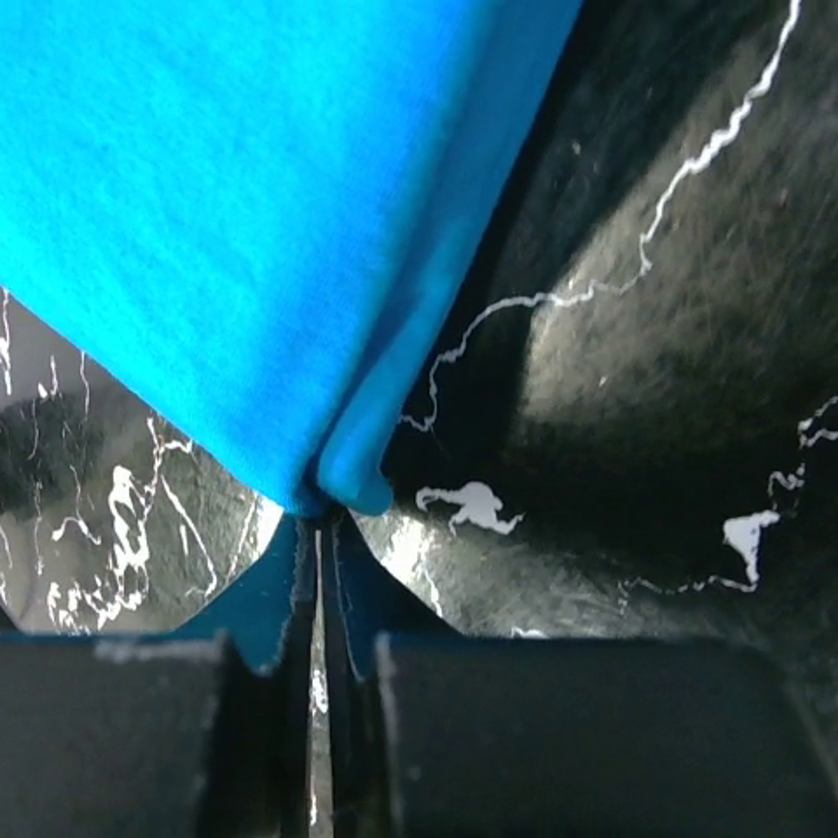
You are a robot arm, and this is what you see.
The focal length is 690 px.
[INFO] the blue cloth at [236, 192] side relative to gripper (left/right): left
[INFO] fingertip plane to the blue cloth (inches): 0.7
